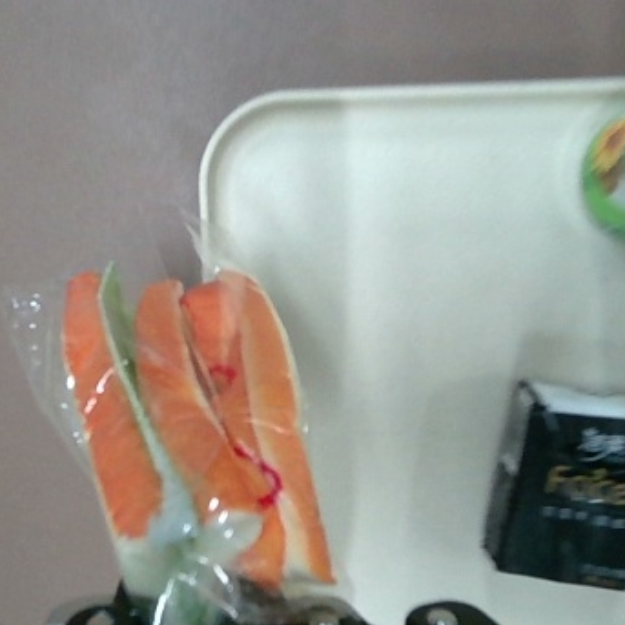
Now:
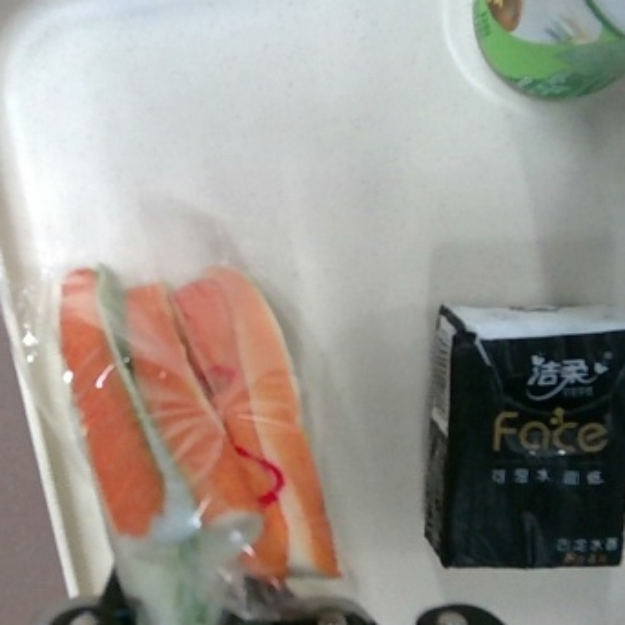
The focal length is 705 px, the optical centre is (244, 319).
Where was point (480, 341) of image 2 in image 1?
[549, 412]
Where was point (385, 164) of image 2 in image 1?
[497, 270]
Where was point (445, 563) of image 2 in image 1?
[498, 569]
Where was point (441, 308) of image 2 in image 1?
[522, 382]
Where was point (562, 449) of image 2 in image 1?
[599, 498]
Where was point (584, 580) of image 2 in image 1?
[598, 598]
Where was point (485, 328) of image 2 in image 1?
[554, 403]
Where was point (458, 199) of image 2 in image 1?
[547, 302]
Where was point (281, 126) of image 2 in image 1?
[425, 231]
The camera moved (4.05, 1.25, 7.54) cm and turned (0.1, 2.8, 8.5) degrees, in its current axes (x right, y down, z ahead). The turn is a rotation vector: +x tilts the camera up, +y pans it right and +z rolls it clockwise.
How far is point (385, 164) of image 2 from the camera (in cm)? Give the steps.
In image 1: (497, 270)
Lens distortion: small
Corrected for the turn = (497, 270) rotated by (-0.1, -2.8, -8.5) degrees = (449, 238)
Parallax in y = 238 - 164 = 74 px
Pixels from centre = 238 - 319 = -81 px
Depth = (focal length * move down - pixels from centre * move ahead) / parallax = (705 * 1.25 - (-81) * 7.54) / 74 = (881.25 - (-610.74)) / 74 = 1491.99 / 74 = 20.2 cm
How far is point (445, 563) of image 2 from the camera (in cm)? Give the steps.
In image 1: (498, 569)
Lens distortion: small
Corrected for the turn = (498, 569) rotated by (-0.1, -2.8, -8.5) degrees = (493, 529)
Parallax in x = 493 - 445 = 48 px
Pixels from centre = 493 - 244 = 249 px
Depth = (focal length * move right - pixels from centre * move ahead) / parallax = (705 * 4.05 - 249 * 7.54) / 48 = (2855.25 - 1877.46) / 48 = 977.79 / 48 = 20.4 cm
